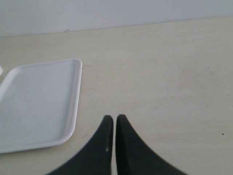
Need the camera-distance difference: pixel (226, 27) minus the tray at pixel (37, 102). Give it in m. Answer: About 0.176 m further away.
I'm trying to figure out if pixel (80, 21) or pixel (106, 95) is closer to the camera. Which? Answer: I'd say pixel (106, 95).
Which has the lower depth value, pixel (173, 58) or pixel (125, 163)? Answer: Pixel (125, 163), I think.
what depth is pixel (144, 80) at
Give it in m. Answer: That's 0.404 m.
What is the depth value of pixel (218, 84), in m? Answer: Roughly 0.369 m.
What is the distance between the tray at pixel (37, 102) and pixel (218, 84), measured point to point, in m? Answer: Around 0.380 m, point to point.
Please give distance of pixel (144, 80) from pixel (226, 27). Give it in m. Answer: Approximately 0.361 m.
